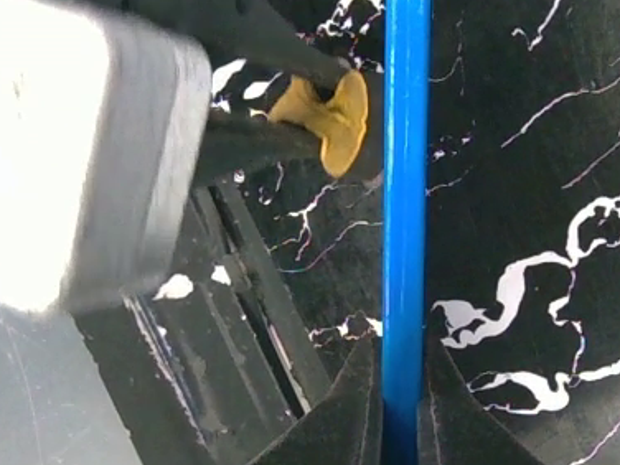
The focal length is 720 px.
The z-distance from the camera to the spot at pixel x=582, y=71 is 25.9 cm.
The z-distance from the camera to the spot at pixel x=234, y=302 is 37.8 cm.
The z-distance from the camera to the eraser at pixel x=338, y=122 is 23.4 cm.
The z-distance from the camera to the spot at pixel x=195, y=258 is 38.7 cm.
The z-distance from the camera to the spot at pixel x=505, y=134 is 28.0 cm.
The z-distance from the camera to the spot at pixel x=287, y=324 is 36.1 cm.
